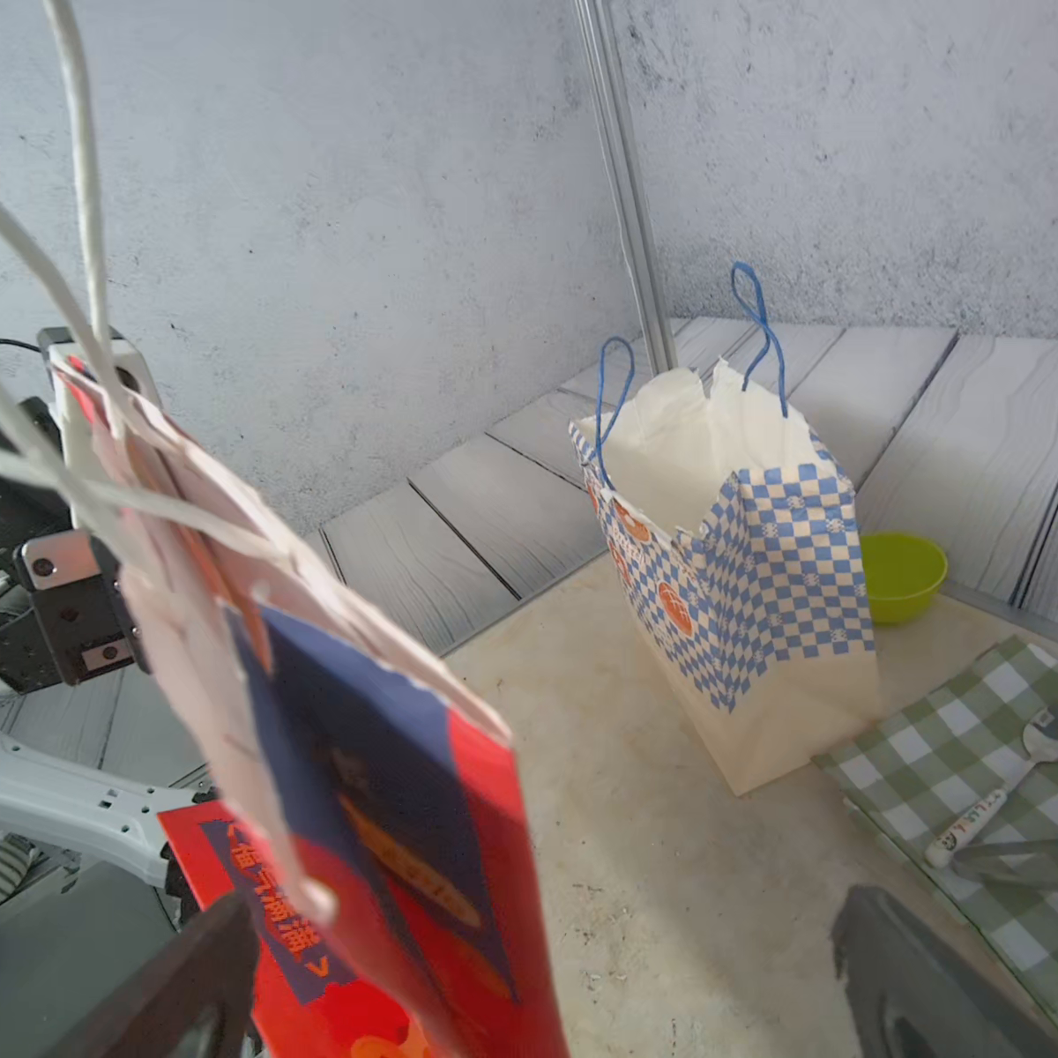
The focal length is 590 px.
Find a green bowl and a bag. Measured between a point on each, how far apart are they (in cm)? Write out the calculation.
Green bowl: at (903, 560), depth ≈ 62.0 cm
Bag: at (744, 589), depth ≈ 45.9 cm
Difference in the image plane ≈ 21.9 cm
Depth difference = 62.0 − 45.9 = 16.1 cm
Distance = √(difference in the image plane² + depth difference²) = √(21.9² + 16.1²) = 27.2 cm
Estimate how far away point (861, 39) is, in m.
0.493
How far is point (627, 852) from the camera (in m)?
0.519
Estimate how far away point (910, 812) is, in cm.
46.0
